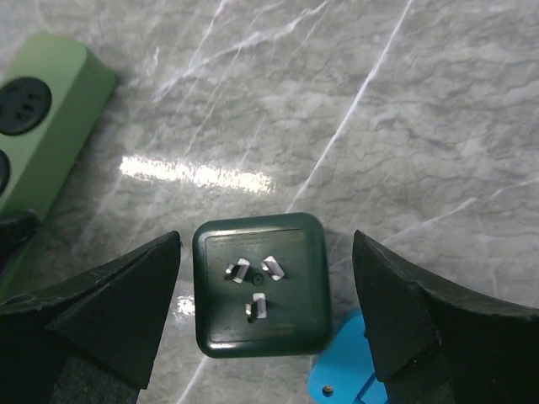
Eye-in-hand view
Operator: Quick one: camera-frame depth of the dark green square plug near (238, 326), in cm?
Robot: approximately 13.3 cm
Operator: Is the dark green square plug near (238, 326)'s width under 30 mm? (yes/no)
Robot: no
